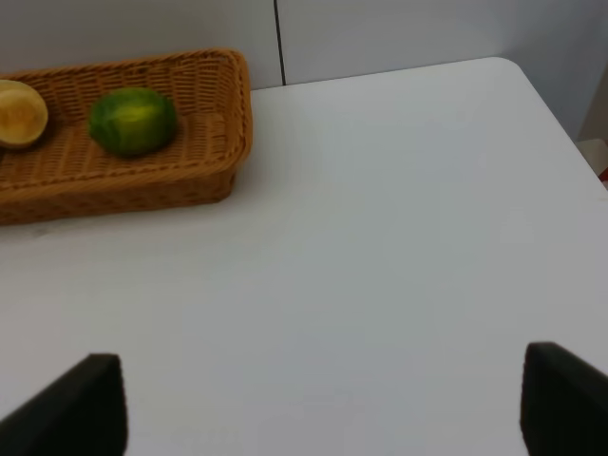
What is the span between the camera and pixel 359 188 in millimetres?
543

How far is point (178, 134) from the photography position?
609 mm

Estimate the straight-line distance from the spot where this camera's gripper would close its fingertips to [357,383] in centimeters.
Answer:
29.7

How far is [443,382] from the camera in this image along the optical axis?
402mm

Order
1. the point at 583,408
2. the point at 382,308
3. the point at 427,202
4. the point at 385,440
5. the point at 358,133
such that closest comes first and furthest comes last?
1. the point at 583,408
2. the point at 385,440
3. the point at 382,308
4. the point at 427,202
5. the point at 358,133

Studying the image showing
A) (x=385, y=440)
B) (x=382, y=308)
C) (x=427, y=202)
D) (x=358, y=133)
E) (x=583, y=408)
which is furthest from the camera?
(x=358, y=133)

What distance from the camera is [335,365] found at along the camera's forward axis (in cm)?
41.6

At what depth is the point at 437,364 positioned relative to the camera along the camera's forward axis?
1.350 feet

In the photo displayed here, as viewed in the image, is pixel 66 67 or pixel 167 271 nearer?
pixel 167 271

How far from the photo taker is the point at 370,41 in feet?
2.134

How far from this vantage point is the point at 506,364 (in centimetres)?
40.8

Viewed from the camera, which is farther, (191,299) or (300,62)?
(300,62)

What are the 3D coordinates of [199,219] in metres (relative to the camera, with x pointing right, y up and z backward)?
(-0.098, 0.008, -0.527)

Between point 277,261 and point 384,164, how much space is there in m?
0.155

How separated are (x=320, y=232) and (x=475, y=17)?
0.325 m

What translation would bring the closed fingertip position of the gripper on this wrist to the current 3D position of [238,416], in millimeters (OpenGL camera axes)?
(-48, -97, -274)

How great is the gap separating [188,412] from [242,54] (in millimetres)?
373

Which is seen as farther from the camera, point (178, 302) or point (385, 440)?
point (178, 302)

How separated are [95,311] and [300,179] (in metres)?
0.219

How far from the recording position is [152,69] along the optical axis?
0.613 m

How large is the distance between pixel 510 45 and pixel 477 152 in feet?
0.623

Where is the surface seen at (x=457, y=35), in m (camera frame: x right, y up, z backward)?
(0.170, 0.219, -0.660)

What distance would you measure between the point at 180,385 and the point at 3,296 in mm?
181

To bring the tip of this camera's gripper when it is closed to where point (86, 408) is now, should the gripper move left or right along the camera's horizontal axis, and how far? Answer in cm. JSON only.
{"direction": "left", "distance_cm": 4.1}

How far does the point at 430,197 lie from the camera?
529mm

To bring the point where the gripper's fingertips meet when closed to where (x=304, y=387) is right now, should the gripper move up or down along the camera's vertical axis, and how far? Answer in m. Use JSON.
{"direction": "down", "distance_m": 0.081}

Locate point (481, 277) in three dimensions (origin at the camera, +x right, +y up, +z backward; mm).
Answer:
(139, -39, -463)
